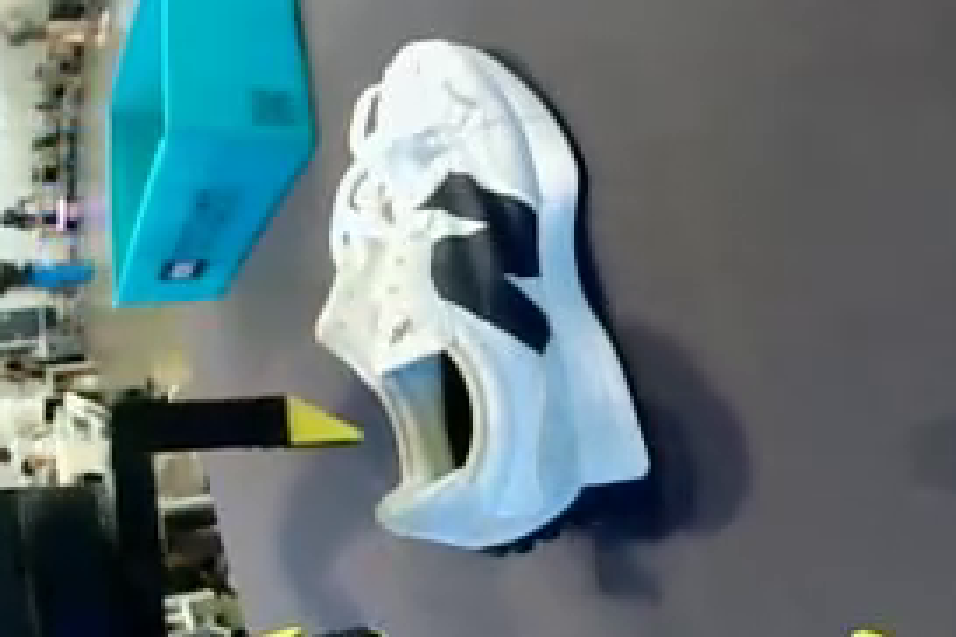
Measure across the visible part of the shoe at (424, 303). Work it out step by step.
Actual span ≈ 13.5 cm
Edge pixels: (315, 330), (574, 267)
Apparent span = √((574 − 315)² + (330 − 267)²) = 267 px
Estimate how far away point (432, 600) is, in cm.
53.4
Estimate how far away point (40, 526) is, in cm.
19.4
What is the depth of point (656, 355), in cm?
35.1
